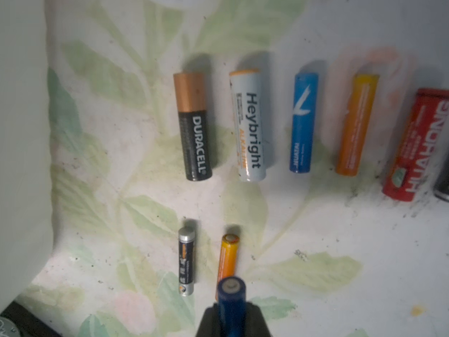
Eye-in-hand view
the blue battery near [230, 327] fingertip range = 0.011 meters
